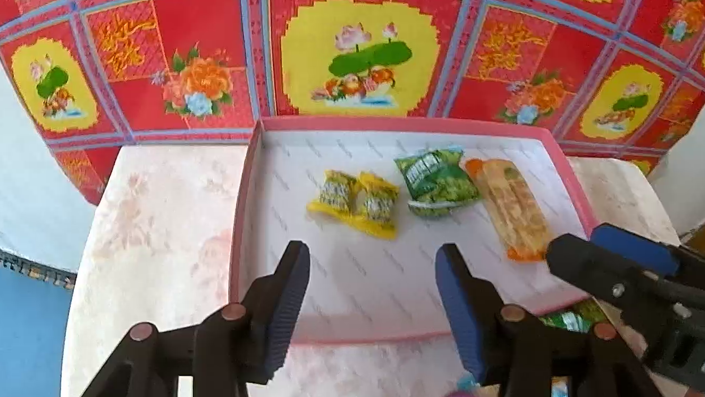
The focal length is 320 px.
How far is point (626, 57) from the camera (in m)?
0.224
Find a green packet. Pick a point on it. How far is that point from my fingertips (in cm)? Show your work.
Where the fingertips would meet: pixel (369, 250), depth ≈ 13.1 cm
Green packet: pixel (434, 182), depth ≈ 23.7 cm
Forward = object depth - fingertip depth = 23.7 - 13.1 = 10.6 cm
Right of the fingertips ≈ 4.8 cm
Down from the fingertips ≈ -2.2 cm
Distance = √(forward² + right² + down²) = √(10.6² + 4.8² + (-2.2)²) = 11.8 cm
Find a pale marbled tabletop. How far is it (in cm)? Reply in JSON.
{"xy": [157, 229], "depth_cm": 20.7}
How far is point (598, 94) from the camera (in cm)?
26.1
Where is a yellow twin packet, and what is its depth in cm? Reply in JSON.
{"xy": [355, 202], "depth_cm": 23.5}
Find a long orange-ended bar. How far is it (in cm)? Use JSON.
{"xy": [513, 210], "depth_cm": 23.6}
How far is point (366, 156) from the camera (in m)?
0.280
